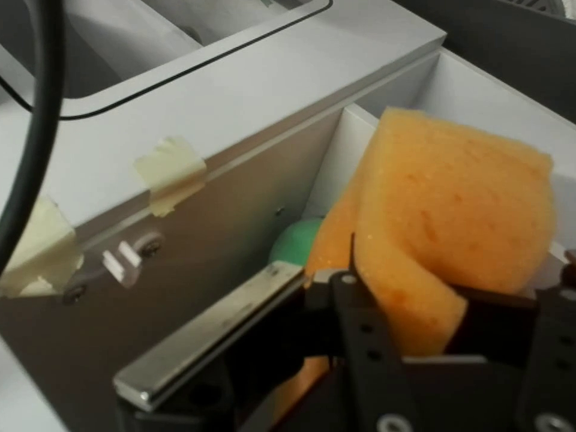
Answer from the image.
depth from camera for the spot at pixel (398, 227)
(1) 0.078 m
(2) 0.122 m
(3) 0.050 m
Answer: 2
depth from camera for the spot at pixel (246, 167)
(1) 0.284 m
(2) 0.422 m
(3) 0.128 m
(4) 0.191 m
Answer: 4
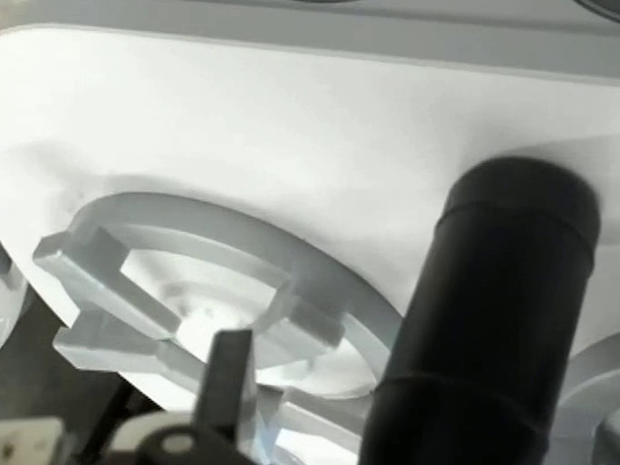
depth from camera for the spot at pixel (91, 335)
(1) 0.292 m
(2) 0.432 m
Answer: 1
depth from camera for the slim black bottle at (491, 328)
(1) 0.496 m
(2) 0.268 m
(3) 0.145 m
Answer: 3
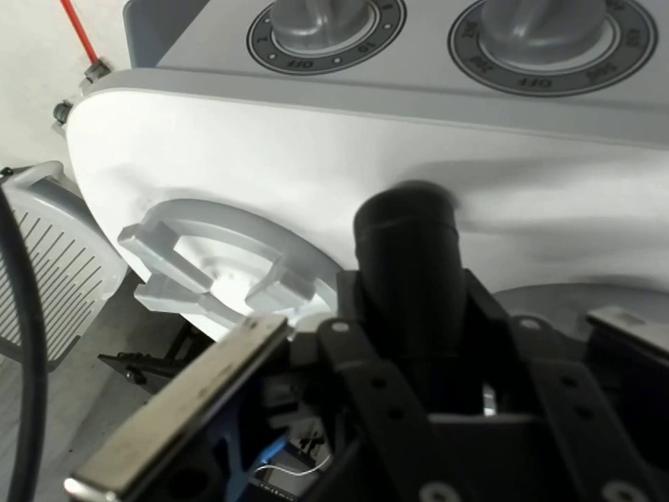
depth from camera for the bottle at (409, 268)
(1) 0.257 m
(2) 0.467 m
(3) 0.078 m
(4) 0.141 m
Answer: 4
depth from camera for the spot at pixel (175, 113)
(1) 0.353 m
(2) 0.174 m
Answer: 2
